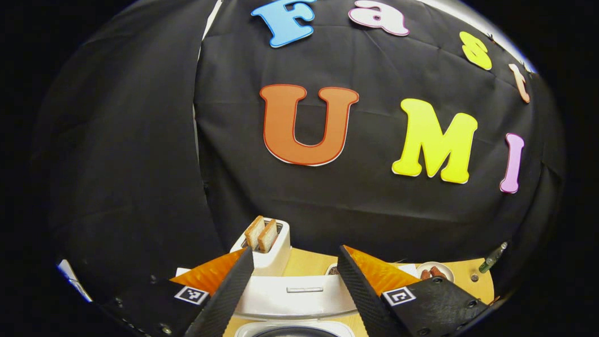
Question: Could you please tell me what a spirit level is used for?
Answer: A spirit level is used to check whether a surface is perfectly horizontal or vertical.

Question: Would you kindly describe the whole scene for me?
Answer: A gripper with orange-tipped fingers and small black-and-white markers reaches towards a light wooden table. On the table are a white toaster holding bread, a large white object in the middle, and a bowl with brownish items to the right. A black cloth hangs behind, with large coloured letters spelling "Fast UMI".

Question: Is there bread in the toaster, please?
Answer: Yes, there is bread sticking out of the top of the toaster.

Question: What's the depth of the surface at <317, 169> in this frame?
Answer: 621 millimeters

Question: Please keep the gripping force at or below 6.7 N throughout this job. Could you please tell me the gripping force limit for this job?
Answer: 6.7 N

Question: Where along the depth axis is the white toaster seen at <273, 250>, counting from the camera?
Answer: 403 millimeters

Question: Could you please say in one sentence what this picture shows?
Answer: It is a wide-angle view past a two-fingered gripper towards a tabletop with a toaster and other items, in front of a black cloth decorated with colourful letters.

